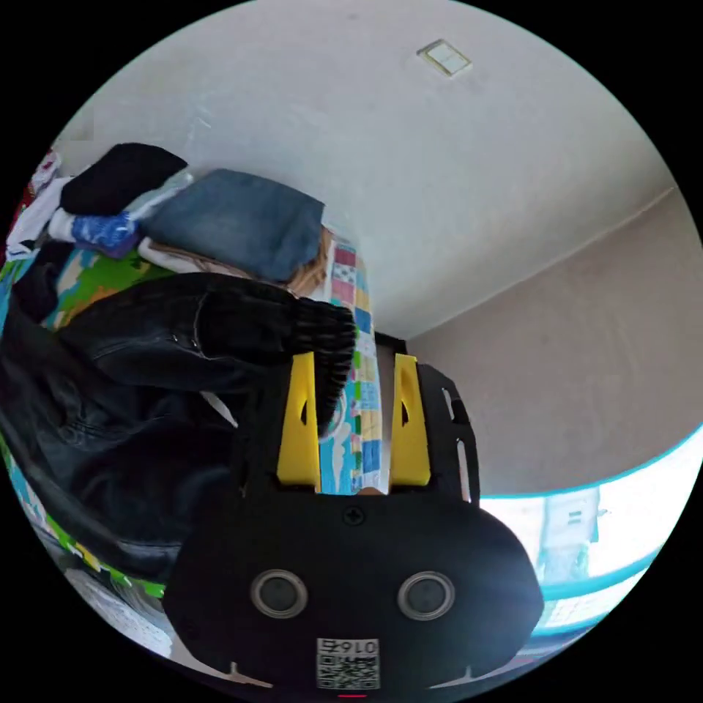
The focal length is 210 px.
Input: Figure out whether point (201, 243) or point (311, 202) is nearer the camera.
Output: point (201, 243)
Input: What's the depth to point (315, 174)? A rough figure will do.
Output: around 56 centimetres
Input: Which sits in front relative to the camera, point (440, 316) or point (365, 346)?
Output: point (365, 346)
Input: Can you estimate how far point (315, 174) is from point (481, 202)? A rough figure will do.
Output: around 71 centimetres
